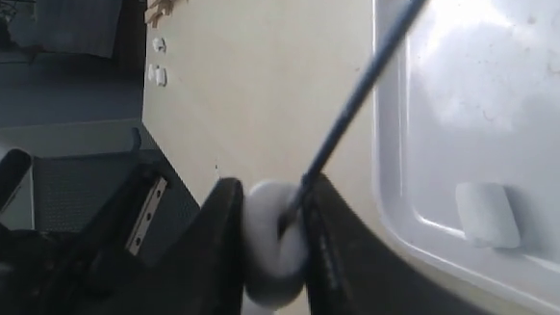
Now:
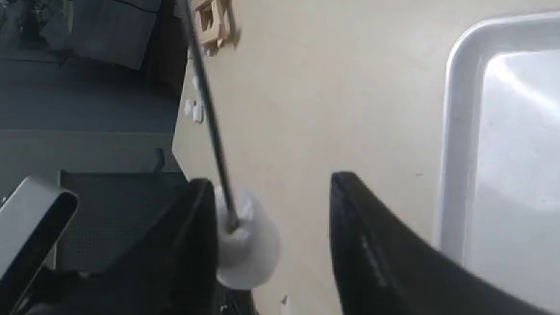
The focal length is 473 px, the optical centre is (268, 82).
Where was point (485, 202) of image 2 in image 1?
[417, 73]
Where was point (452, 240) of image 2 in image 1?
[390, 119]
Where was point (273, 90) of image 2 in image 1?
[224, 29]
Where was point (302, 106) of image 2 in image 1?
[251, 36]
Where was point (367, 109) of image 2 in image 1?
[307, 18]
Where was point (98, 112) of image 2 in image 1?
[73, 102]
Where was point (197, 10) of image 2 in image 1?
out of view
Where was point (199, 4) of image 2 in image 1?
out of view
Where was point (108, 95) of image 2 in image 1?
[82, 86]
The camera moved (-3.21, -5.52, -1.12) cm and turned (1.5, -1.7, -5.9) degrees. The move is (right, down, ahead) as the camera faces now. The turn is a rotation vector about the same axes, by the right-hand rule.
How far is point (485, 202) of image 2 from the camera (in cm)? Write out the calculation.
Same point in image 1: (417, 73)
Lens distortion: small
Corrected for the turn = (417, 73) rotated by (-1.5, 1.7, 5.9) degrees = (432, 102)
Shift in y = 102 − 202 = -100 px
Pixels from centre = 102 − 82 = 20 px
Depth = (focal length × move down − pixels from centre × move ahead) / shift = (473 × (-5.52) − 20 × (-1.12)) / (-100) = (-2610.96 − (-22.4)) / (-100) = -2588.56 / (-100) = 25.9 cm
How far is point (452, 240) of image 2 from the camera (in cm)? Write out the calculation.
Same point in image 1: (390, 119)
Lens distortion: small
Corrected for the turn = (390, 119) rotated by (-1.5, 1.7, 5.9) degrees = (400, 145)
Shift in y = 145 − 240 = -95 px
Pixels from centre = 145 − 82 = 63 px
Depth = (focal length × move down − pixels from centre × move ahead) / shift = (473 × (-5.52) − 63 × (-1.12)) / (-95) = (-2610.96 − (-70.56)) / (-95) = -2540.4 / (-95) = 26.7 cm
